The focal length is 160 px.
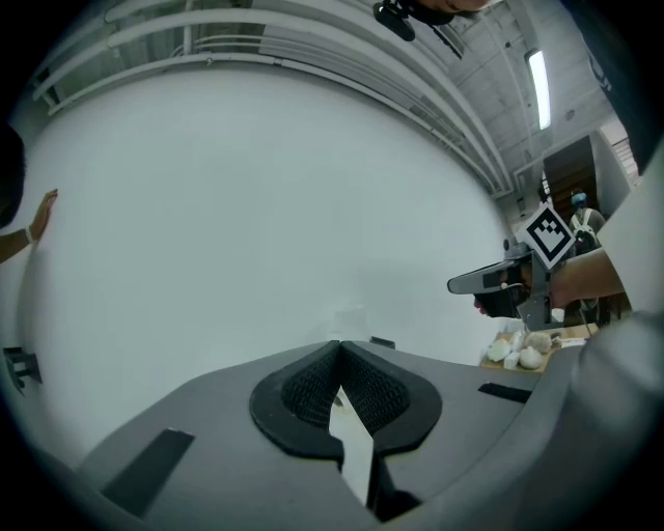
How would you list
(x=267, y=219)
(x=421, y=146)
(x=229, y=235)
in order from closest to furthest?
(x=229, y=235), (x=267, y=219), (x=421, y=146)

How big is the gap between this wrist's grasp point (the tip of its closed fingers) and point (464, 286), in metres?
0.189

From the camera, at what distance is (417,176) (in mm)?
735

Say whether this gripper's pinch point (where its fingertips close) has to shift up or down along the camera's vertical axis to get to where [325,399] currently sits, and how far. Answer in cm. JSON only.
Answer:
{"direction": "down", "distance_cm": 3.5}

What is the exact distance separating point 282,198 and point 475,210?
1.759m

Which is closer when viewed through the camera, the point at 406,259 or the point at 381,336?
the point at 381,336

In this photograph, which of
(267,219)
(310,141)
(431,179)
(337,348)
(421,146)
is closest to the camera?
(337,348)

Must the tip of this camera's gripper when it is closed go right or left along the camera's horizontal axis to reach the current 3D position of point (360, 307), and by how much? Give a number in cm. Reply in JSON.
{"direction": "right", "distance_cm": 6.1}

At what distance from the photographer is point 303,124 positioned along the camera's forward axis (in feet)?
1.572

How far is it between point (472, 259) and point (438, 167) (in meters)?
0.749

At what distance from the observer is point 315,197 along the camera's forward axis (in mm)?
416

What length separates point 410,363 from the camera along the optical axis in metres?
0.068

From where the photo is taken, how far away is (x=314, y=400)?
0.073 m

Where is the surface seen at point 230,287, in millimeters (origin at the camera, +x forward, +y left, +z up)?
(279, 206, -47)

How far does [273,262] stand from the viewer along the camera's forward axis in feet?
1.075

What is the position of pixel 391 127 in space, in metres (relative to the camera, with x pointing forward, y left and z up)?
(0.828, -0.393, 0.937)

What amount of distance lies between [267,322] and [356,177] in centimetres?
52.3

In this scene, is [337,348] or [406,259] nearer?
[337,348]

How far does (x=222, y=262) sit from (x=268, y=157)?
1.071 ft

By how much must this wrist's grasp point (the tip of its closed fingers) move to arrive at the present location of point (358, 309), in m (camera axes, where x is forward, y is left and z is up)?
(0.279, -0.055, -0.063)

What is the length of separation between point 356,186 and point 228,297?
1.616 ft

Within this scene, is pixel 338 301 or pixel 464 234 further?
pixel 464 234

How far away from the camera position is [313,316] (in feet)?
1.105

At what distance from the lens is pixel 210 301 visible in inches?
10.05

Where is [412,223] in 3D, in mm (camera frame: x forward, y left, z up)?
(585, -317, 165)

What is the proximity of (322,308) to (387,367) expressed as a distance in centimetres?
29.2

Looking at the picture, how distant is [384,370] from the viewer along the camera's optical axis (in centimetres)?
6.5
